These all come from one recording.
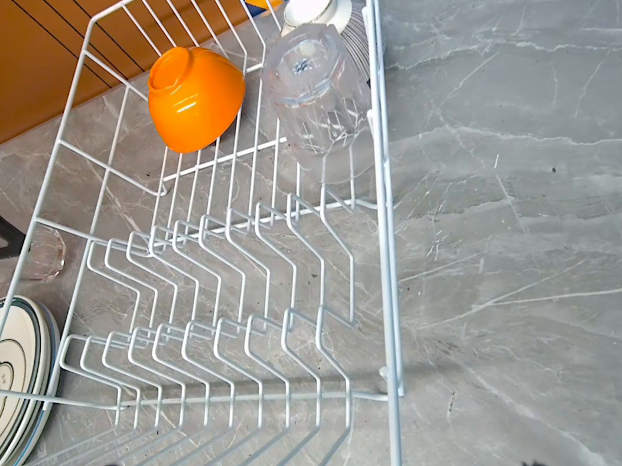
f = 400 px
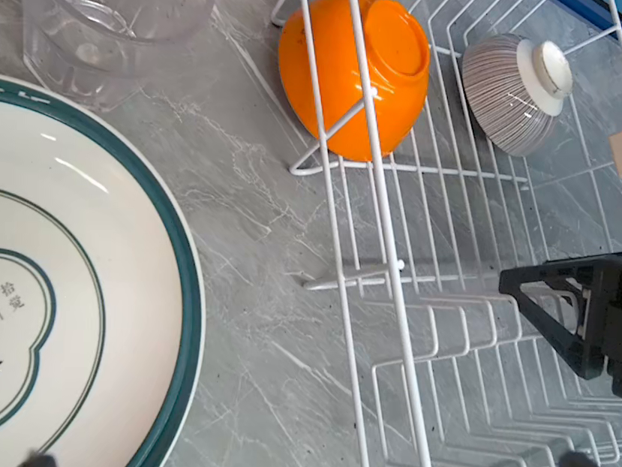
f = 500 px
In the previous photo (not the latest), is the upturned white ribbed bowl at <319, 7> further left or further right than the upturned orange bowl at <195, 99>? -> Right.
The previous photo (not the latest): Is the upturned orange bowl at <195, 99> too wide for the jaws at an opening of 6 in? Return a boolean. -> False
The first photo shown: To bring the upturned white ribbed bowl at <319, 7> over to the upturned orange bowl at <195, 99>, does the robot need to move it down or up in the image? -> Down.
